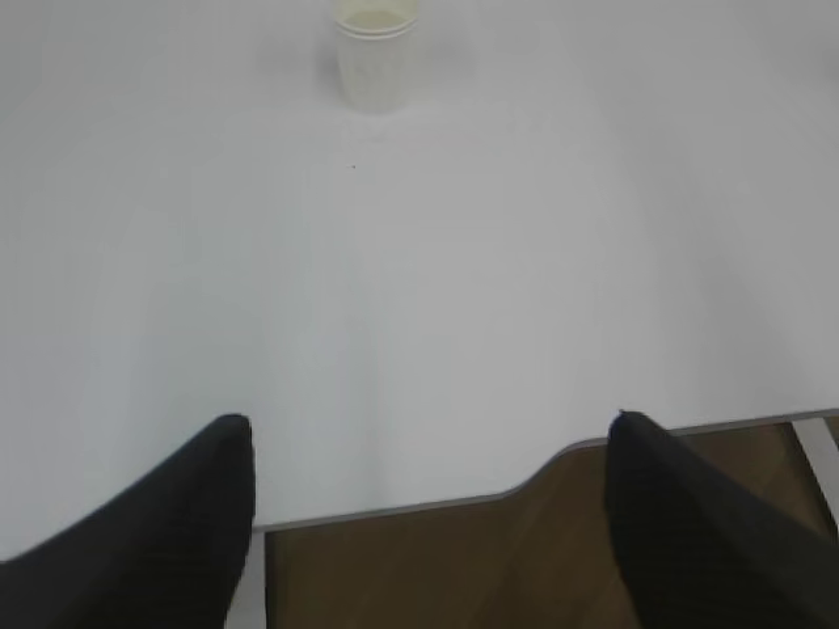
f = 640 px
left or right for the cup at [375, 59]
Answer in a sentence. For alignment with the cup at [375, 59], the direction of travel is left.
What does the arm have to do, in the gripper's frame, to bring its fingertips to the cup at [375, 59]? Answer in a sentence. Measured from the fingertips in the end effector's frame, the cup at [375, 59] lies 3.8 cm to the left, 6.2 cm up and 40.9 cm forward.
